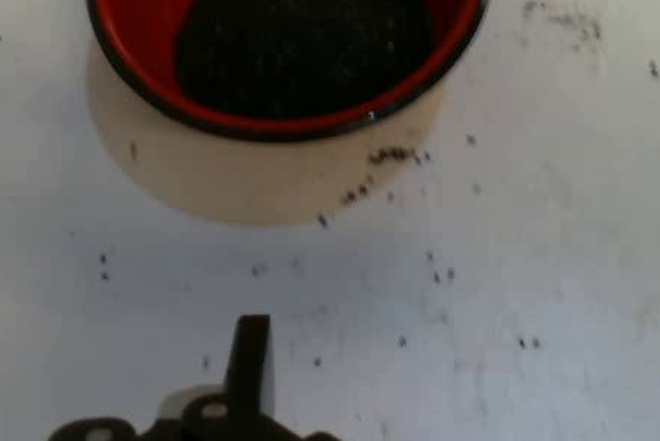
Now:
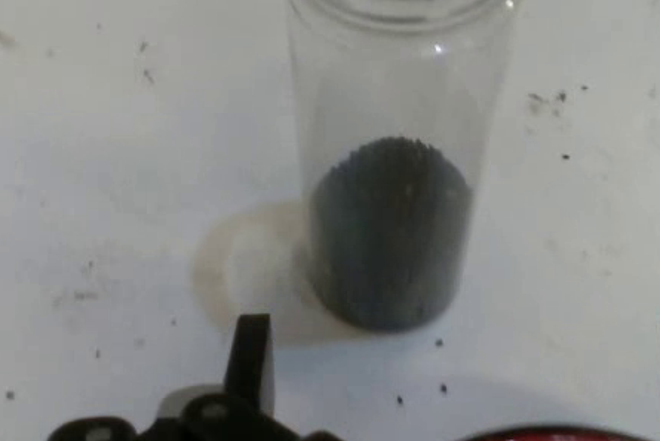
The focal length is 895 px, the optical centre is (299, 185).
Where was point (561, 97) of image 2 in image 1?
out of view
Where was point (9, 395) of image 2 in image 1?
out of view
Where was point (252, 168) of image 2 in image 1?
out of view
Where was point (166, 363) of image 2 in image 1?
out of view
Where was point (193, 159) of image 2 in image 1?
out of view
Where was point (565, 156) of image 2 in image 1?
out of view
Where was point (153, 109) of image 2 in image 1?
out of view
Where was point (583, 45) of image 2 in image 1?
out of view
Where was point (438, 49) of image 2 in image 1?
out of view
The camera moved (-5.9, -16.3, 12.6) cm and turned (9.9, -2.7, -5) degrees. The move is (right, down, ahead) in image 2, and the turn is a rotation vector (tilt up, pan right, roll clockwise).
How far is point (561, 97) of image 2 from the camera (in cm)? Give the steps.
In image 1: out of view, so can't triangulate
Depth by eye ≈ 42.1 cm
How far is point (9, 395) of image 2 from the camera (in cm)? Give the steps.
In image 1: out of view, so can't triangulate
Depth by eye ≈ 35.5 cm
